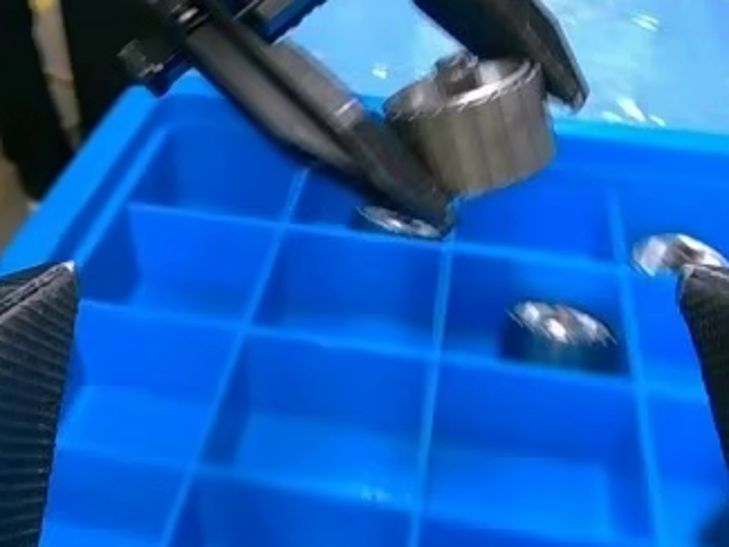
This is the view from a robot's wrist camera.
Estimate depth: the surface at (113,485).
Approximately 21.6 cm
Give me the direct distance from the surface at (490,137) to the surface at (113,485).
Approximately 12.4 cm
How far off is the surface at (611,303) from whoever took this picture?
Approximately 27.2 cm
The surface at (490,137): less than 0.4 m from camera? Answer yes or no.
Yes
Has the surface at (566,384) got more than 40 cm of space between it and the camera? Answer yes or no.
No
